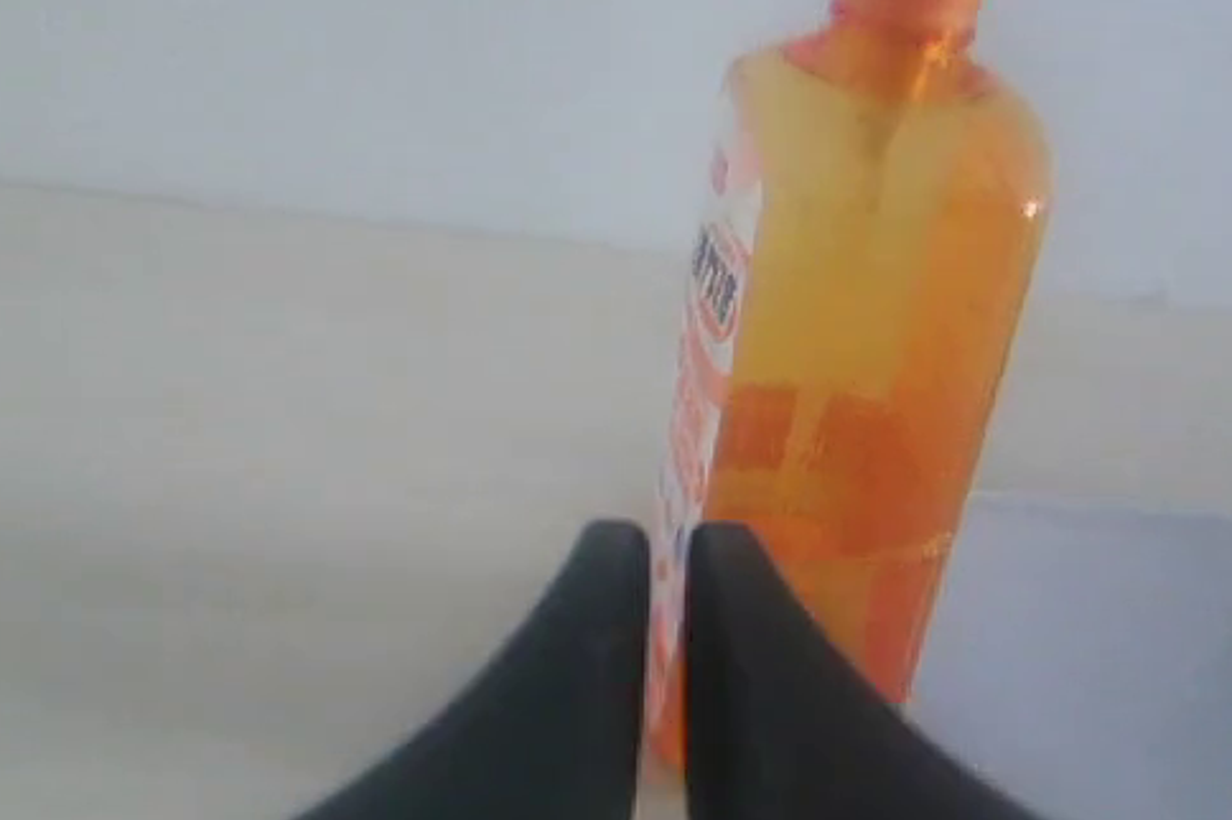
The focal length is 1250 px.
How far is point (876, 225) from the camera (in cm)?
29.7
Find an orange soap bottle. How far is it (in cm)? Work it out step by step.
Position in the image: (859, 352)
Opposite edges: (695, 239), (1022, 305)
Apparent size = √((1022 - 695)² + (305 - 239)²) = 334 px
True size ≈ 8.9 cm
Distance from the camera = focal length · true size / apparent size = 1250 · 8.9 / 334 = 33.3 cm
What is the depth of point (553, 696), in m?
0.08
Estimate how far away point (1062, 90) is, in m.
0.67
